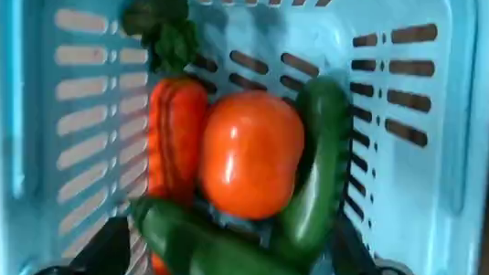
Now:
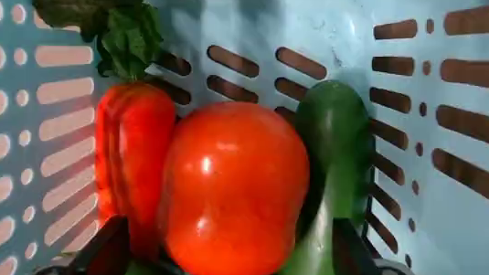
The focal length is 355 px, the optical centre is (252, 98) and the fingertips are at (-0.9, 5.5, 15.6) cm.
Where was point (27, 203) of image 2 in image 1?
[113, 154]
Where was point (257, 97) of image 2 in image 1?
[266, 89]
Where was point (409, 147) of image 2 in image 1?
[372, 120]
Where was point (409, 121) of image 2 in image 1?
[372, 103]
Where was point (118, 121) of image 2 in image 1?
[168, 103]
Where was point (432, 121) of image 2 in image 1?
[385, 101]
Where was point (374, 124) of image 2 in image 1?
[352, 108]
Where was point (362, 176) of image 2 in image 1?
[343, 146]
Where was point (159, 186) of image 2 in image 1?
[196, 151]
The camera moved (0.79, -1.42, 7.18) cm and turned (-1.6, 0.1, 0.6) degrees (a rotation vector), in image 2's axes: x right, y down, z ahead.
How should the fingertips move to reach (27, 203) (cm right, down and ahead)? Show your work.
Match in image 1: (113, 154)
Lens distortion: small
With the camera's turn undone = (113, 154) rotated by (1.6, -0.1, -0.6) degrees = (113, 145)
Shift in x = 113 − 27 = 86 px
Pixels from centre = 113 − 252 = -139 px
Depth = (focal length × move right − pixels from centre × move ahead) / shift = (355 × 0.79 − (-139) × 7.18) / 86 = (280.45 − (-998.02)) / 86 = 1278.47 / 86 = 14.9 cm
Right of the camera = (x − centre x) × depth / focal length = (27 − 252) × 14.9 / 355 = -9.4 cm
Down from the camera = (y − centre y) × depth / focal length = (203 − 98) × 14.9 / 355 = 4.4 cm
From the fingertips = (right, down, depth) − fingertips = (-9.4, 4.4, 14.9) − (-0.9, 5.5, 15.6) = (-8.5, -1.1, -0.7) cm
Would the fingertips close on that exact spot? no
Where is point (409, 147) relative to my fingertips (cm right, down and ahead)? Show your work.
Match in image 1: (372, 120)
Lens distortion: small
With the camera's turn undone = (372, 120) rotated by (1.6, -0.1, -0.6) degrees = (371, 109)
Shift in x = 371 − 409 = -38 px
Pixels from centre = 371 − 252 = 119 px
Depth = (focal length × move right − pixels from centre × move ahead) / shift = (355 × 0.79 − 119 × 7.18) / (-38) = (280.45 − 854.42) / (-38) = -573.97 / (-38) = 15.1 cm
Right of the camera = (x − centre x) × depth / focal length = (409 − 252) × 15.1 / 355 = 6.7 cm
Down from the camera = (y − centre y) × depth / focal length = (147 − 98) × 15.1 / 355 = 2.1 cm
From the fingertips = (right, down, depth) − fingertips = (6.7, 2.1, 15.1) − (-0.9, 5.5, 15.6) = (7.6, -3.4, -0.5) cm
Would the fingertips close on that exact spot? no
